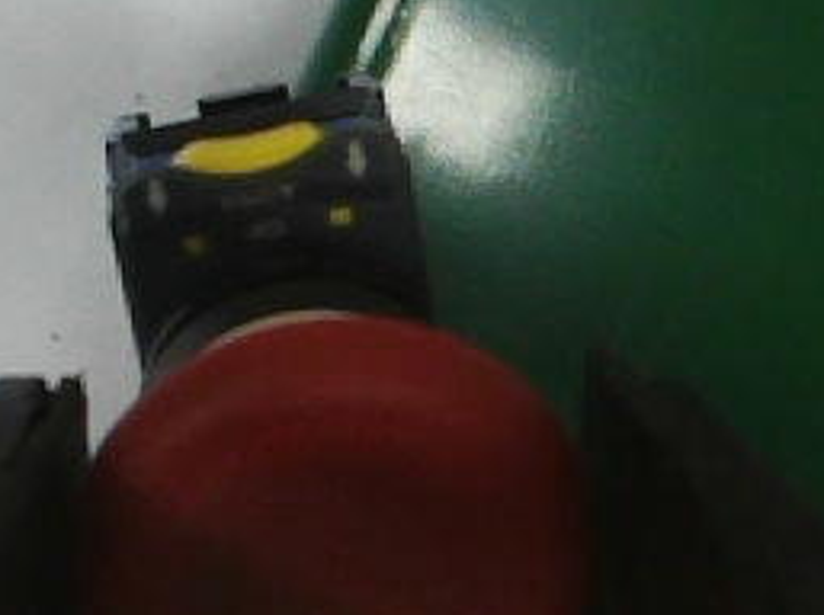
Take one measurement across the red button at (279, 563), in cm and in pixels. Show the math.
Physical size ≈ 3.6 cm
Endpoints: (81, 563), (585, 563)
Size in pixels = 585 - 81 = 504 px
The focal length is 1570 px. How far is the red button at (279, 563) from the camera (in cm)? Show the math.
Distance = focal length * physical size / size in pixels = 1570 * 3.6 / 504 = 11.2 cm
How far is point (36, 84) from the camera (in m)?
0.30
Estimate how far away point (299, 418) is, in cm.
10.9
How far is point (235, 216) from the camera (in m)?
0.16
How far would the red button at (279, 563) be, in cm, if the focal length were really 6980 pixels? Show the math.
Distance = focal length * physical size / size in pixels = 6980 * 3.6 / 504 = 49.9 cm
